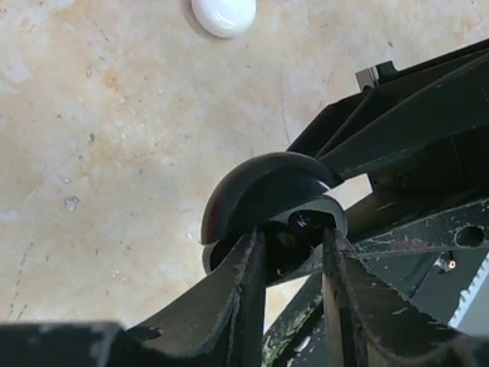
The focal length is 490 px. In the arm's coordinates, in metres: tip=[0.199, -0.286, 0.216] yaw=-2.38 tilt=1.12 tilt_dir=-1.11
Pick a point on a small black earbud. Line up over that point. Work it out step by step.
Small black earbud: pixel (300, 236)
Spot straight below the gripper: (137, 251)
Offset right in the image ~ 0.004 m
Offset up in the image ~ 0.002 m
Image right, in the arm's axes = (cos(yaw), sin(yaw)) = (cos(-2.38), sin(-2.38)) = (-0.724, -0.690)
Image up, in the arm's axes = (-sin(yaw), cos(yaw)) = (0.690, -0.724)
Move = offset right * image right + offset up * image up = 0.004 * (-0.724, -0.690) + 0.002 * (0.690, -0.724) = (-0.002, -0.004) m
Goal = tip + move = (0.199, -0.286) + (-0.002, -0.004) = (0.197, -0.290) m
Length of the move = sqrt((-0.002)**2 + (-0.004)**2) = 0.004 m
Lined up to begin with (within 0.02 m)? 0.004 < 0.02, so yes
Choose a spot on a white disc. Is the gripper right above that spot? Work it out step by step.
White disc: pixel (222, 3)
Spot straight below the gripper: (137, 251)
Offset right in the image ~ 0.045 m
Offset up in the image ~ 0.176 m
Image right, in the arm's axes = (cos(yaw), sin(yaw)) = (cos(-2.38), sin(-2.38)) = (-0.724, -0.690)
Image up, in the arm's axes = (-sin(yaw), cos(yaw)) = (0.690, -0.724)
Move = offset right * image right + offset up * image up = 0.045 * (-0.724, -0.690) + 0.176 * (0.690, -0.724) = (0.089, -0.158) m
Goal = tip + move = (0.199, -0.286) + (0.089, -0.158) = (0.288, -0.444) m
Length of the move = sqrt(0.089**2 + (-0.158)**2) = 0.181 m
Lined up (within 0.02 m)? 0.181 >= 0.02, so no
